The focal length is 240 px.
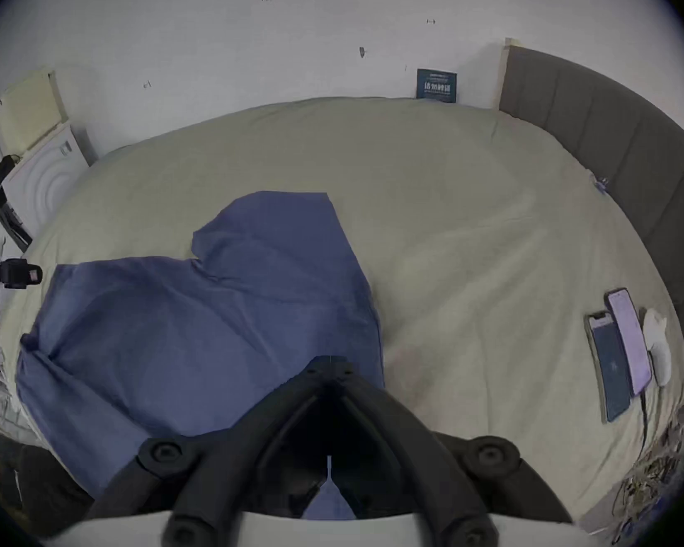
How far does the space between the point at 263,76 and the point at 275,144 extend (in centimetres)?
55.3

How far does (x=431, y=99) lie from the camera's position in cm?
72.7

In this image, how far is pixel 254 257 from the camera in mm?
225

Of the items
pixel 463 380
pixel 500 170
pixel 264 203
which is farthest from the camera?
pixel 500 170

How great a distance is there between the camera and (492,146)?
0.406 meters

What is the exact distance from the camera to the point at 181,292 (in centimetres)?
20.9

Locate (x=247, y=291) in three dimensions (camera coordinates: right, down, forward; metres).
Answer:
(-0.090, 0.018, 0.212)

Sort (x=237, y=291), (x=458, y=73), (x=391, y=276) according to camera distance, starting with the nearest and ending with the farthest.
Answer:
(x=237, y=291) < (x=391, y=276) < (x=458, y=73)

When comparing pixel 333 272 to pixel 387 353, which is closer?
pixel 387 353

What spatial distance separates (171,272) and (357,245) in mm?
215

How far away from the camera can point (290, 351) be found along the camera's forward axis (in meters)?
0.186

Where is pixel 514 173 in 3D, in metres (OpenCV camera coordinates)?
(0.325, -0.178, 0.337)

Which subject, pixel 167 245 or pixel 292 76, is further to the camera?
pixel 292 76

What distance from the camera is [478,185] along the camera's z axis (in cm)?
31.9

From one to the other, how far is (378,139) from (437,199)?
0.221 metres

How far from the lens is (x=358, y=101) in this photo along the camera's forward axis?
67.1cm

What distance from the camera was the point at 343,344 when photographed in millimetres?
188

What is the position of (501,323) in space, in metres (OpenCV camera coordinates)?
(0.159, 0.053, 0.199)

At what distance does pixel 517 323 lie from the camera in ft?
0.649

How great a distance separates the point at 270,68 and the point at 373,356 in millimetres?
1013

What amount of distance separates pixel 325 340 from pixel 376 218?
0.545ft

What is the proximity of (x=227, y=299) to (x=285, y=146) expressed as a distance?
0.368m

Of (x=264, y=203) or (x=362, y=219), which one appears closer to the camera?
(x=264, y=203)
